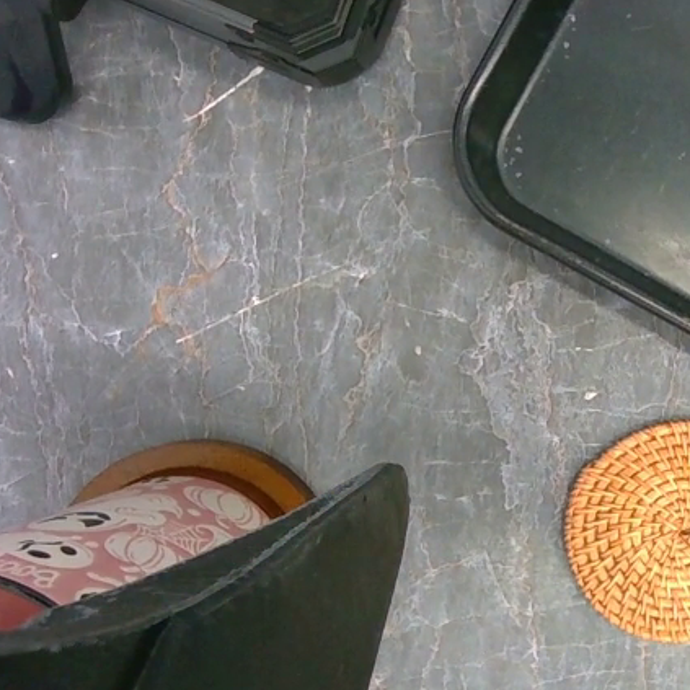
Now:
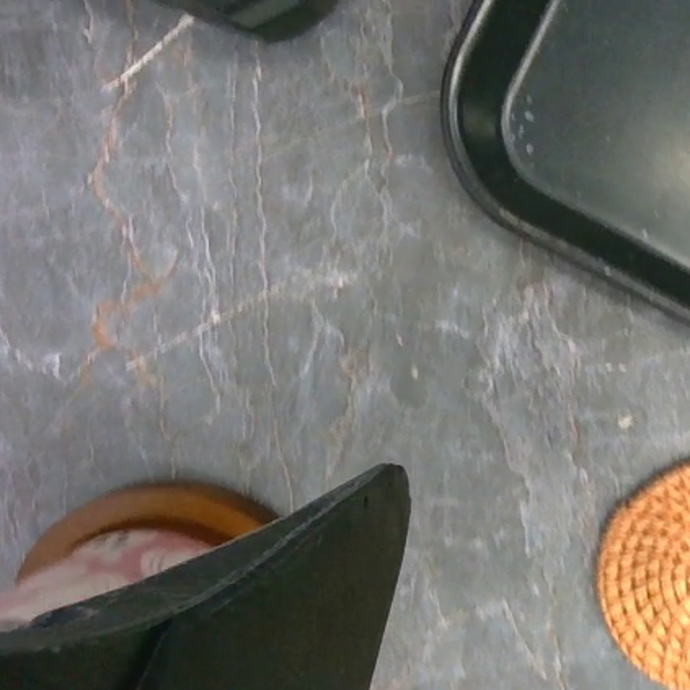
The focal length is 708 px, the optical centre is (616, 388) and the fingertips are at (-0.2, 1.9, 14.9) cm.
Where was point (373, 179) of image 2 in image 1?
[393, 195]
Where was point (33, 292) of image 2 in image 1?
[106, 278]
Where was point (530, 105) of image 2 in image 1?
[520, 141]
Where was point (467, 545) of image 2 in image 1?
[455, 501]
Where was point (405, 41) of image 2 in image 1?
[424, 92]
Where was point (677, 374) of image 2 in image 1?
[634, 356]
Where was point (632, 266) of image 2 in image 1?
[600, 264]
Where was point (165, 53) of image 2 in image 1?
[237, 94]
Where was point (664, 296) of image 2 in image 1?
[629, 287]
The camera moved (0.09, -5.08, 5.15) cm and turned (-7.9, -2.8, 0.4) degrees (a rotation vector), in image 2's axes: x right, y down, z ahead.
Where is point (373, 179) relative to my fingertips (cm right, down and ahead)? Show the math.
In image 1: (393, 195)
Lens distortion: small
Without the rotation = (393, 195) rotated by (7.9, 2.8, -0.4) degrees = (419, 91)
Disparity in y = 91 - 179 = -88 px
Pixels from centre = 91 - 388 = -297 px
Depth = (focal length * move down - pixels from centre * move ahead) / disparity = (708 * (-5.08) - (-297) * 5.15) / (-88) = (-3596.64 - (-1529.55)) / (-88) = -2067.09 / (-88) = 23.5 cm
Right of the camera = (x - centre x) * depth / focal length = (373 - 616) * 23.5 / 708 = -8.1 cm
Down from the camera = (y - centre y) * depth / focal length = (179 - 388) * 23.5 / 708 = -6.9 cm
From the fingertips = (right, down, depth) - fingertips = (-8.1, -6.9, 23.5) - (-0.2, 1.9, 14.9) = (-7.9, -8.8, 8.6) cm
Would closing now pinch that exact spot? no
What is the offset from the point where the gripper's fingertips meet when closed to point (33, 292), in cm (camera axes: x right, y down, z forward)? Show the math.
In image 1: (106, 278)
Lens distortion: small
Without the rotation = (106, 278) rotated by (7.9, 2.8, -0.4) degrees = (141, 184)
Disparity in x = 141 - 33 = 108 px
Pixels from centre = 141 - 616 = -475 px
Depth = (focal length * move right - pixels from centre * move ahead) / disparity = (708 * 0.09 - (-475) * 5.15) / 108 = (63.72 - (-2446.25)) / 108 = 2509.97 / 108 = 23.2 cm
Right of the camera ≈ -19.4 cm
Down from the camera ≈ -3.2 cm
From the fingertips = (right, down, depth) - fingertips = (-19.4, -3.2, 23.2) - (-0.2, 1.9, 14.9) = (-19.2, -5.1, 8.3) cm
Would closing now pinch that exact spot? no
